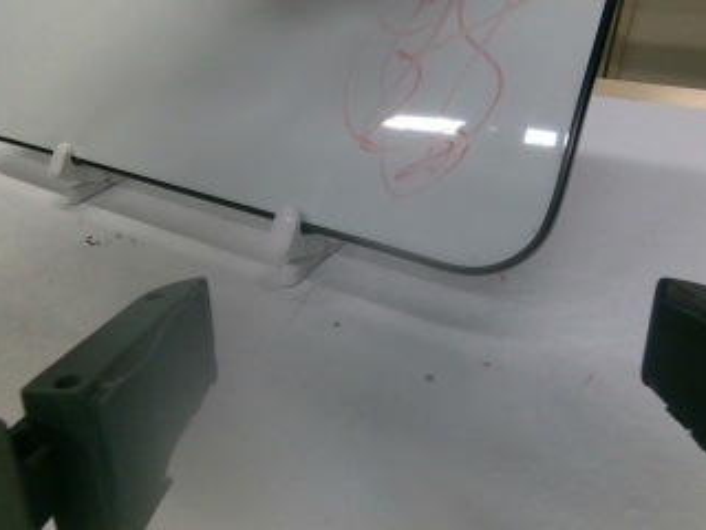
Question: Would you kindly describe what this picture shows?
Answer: A glossy, pale board with a dark edge and a red scribble on it is held by white clips against a white surface, with dark gripper fingers at the sides of the view.

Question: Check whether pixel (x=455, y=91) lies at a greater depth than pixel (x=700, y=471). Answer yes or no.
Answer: Yes

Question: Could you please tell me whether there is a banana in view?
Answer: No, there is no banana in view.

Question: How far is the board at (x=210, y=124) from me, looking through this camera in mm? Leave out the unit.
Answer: 239

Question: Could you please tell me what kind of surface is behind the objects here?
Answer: A plain white surface with small marks

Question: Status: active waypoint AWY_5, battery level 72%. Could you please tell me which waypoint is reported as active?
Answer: The active waypoint is AWY_5.

